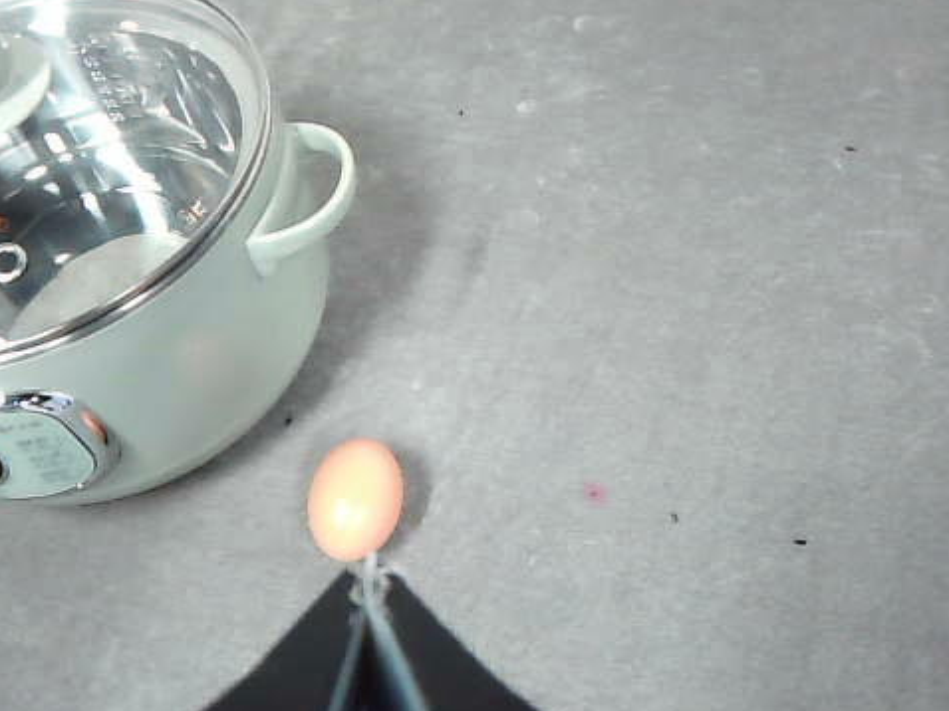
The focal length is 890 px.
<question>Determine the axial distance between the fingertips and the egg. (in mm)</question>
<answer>239 mm in the pointing direction.</answer>
